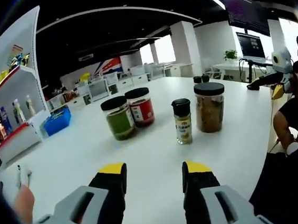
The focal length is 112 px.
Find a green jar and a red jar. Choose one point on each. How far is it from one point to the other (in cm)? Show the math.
Green jar: at (118, 118), depth ≈ 30.9 cm
Red jar: at (140, 106), depth ≈ 35.5 cm
Gap in the image plane ≈ 6.7 cm
Depth gap = 35.5 − 30.9 = 4.6 cm
Total distance = √(gap in the image plane² + depth gap²) = √(6.7² + 4.6²) = 8.1 cm
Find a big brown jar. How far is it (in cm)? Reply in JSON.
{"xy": [209, 108], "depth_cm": 25.4}
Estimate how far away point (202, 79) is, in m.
0.480
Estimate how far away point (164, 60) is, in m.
5.408
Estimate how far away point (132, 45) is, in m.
5.591
